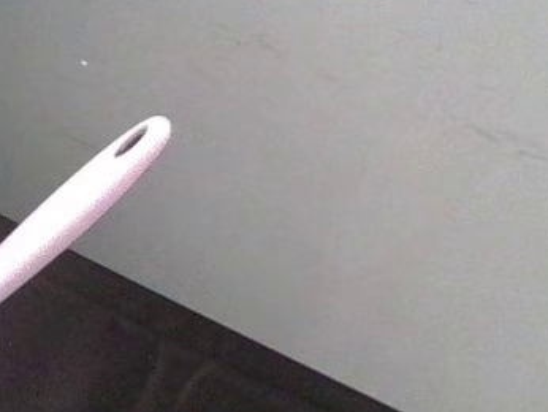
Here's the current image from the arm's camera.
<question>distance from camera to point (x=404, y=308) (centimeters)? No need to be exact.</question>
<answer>72 centimeters</answer>
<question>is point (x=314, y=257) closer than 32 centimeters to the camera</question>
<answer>No</answer>
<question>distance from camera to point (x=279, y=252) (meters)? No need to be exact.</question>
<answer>0.73 meters</answer>
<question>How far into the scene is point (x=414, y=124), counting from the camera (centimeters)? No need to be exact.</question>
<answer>65 centimeters</answer>
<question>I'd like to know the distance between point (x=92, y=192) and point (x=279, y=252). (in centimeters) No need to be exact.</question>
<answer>59 centimeters</answer>
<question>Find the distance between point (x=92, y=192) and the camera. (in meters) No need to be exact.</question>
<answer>0.15 meters</answer>
